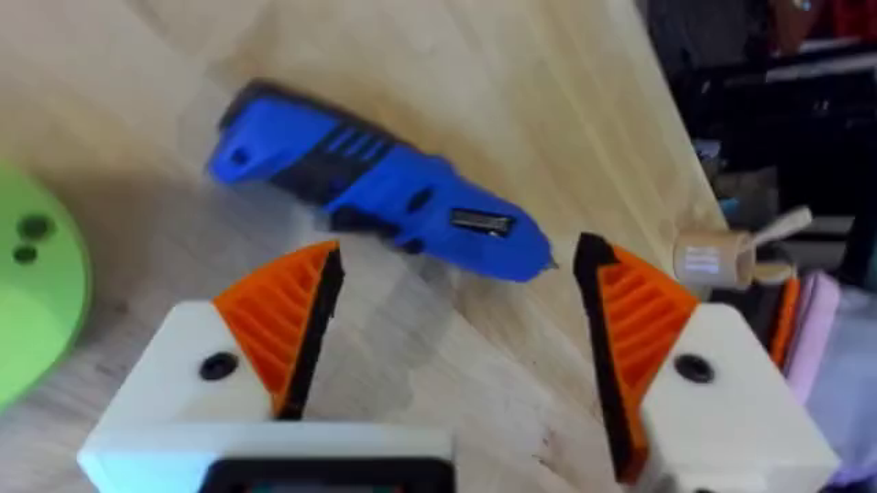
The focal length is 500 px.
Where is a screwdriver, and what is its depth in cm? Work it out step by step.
Location: (377, 185)
Edges: (371, 230), (406, 144)
Apparent size = √((406 - 371)² + (230 - 144)²) = 93 px
Real size ≈ 4.6 cm
Distance = focal length · real size / apparent size = 500 · 4.6 / 93 = 24.7 cm
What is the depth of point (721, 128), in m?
1.962
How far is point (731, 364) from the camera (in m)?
0.120
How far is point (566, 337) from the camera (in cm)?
39.1
